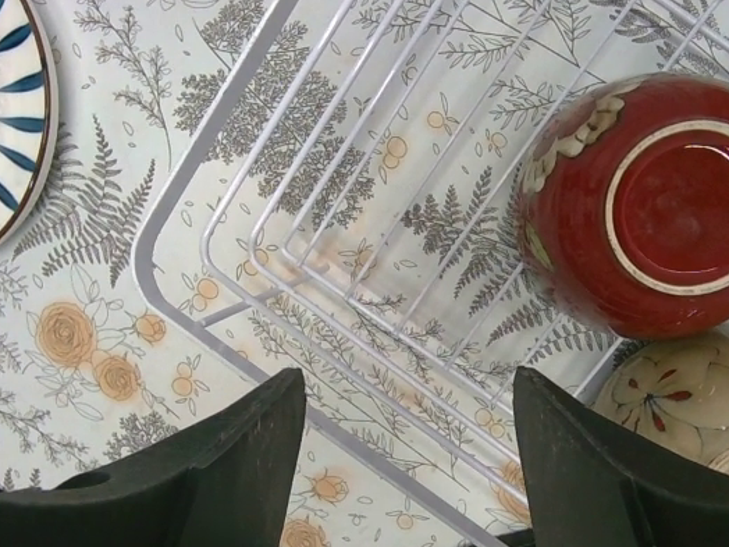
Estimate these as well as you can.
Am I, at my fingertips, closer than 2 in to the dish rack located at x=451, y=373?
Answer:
no
